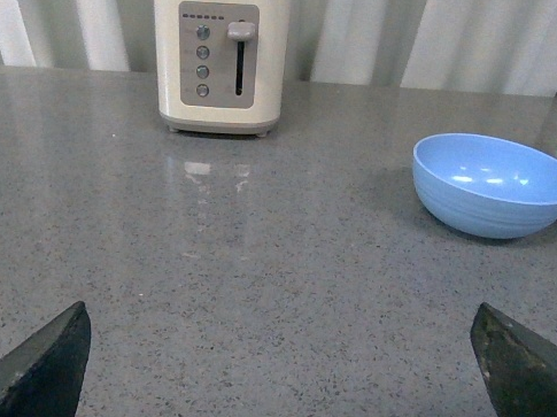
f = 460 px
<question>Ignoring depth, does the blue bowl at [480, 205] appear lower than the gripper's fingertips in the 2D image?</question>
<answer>No.</answer>
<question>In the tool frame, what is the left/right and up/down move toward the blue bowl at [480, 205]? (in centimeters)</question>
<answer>It's 17.9 centimeters to the right and 9.2 centimeters down in the gripper's frame.</answer>
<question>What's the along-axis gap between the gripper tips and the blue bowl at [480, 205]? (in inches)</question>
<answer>About 9.0 inches along the axis.</answer>
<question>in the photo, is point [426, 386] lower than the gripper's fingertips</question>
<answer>Yes.</answer>
